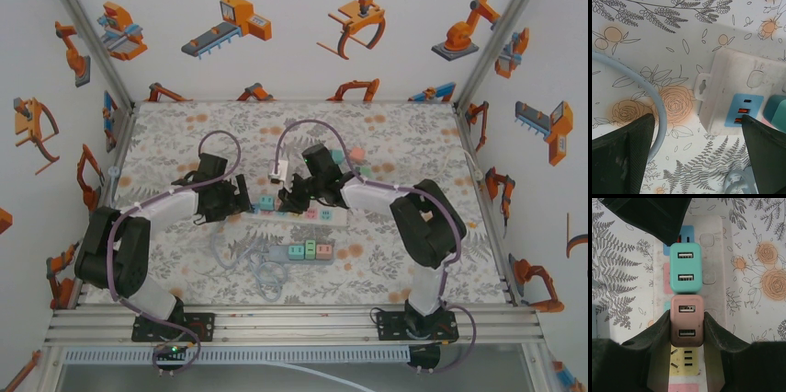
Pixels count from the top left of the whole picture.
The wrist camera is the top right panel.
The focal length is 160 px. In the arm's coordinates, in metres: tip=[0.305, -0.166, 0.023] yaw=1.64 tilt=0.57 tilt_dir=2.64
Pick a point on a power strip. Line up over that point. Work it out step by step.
Power strip: pixel (730, 80)
Going straight down, the gripper lands at: (692, 109)
Offset right in the picture ~ 0.024 m
Offset up in the picture ~ 0.037 m
Picture right, in the arm's axes = (cos(yaw), sin(yaw)) = (cos(1.64), sin(1.64)) = (-0.069, 0.998)
Picture up, in the arm's axes = (-sin(yaw), cos(yaw)) = (-0.998, -0.069)
Move = offset right * picture right + offset up * picture up = 0.024 * (-0.069, 0.998) + 0.037 * (-0.998, -0.069) = (-0.039, 0.021) m
Target = tip + move = (0.305, -0.166) + (-0.039, 0.021) = (0.266, -0.145) m
Distance to move = sqrt((-0.039)**2 + 0.021**2) = 0.044 m
Already lined up (within 0.02 m)? 0.044 >= 0.02, so no
